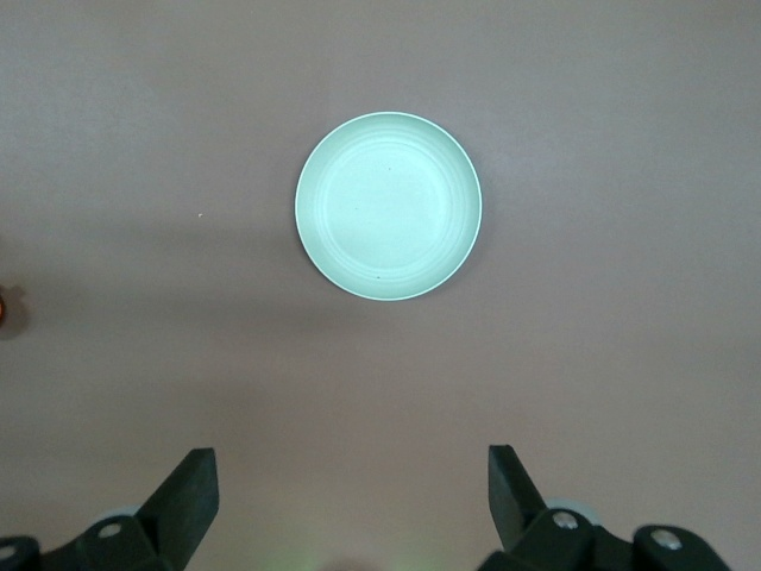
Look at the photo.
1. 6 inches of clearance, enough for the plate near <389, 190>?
No
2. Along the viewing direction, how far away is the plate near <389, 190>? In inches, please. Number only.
22.8
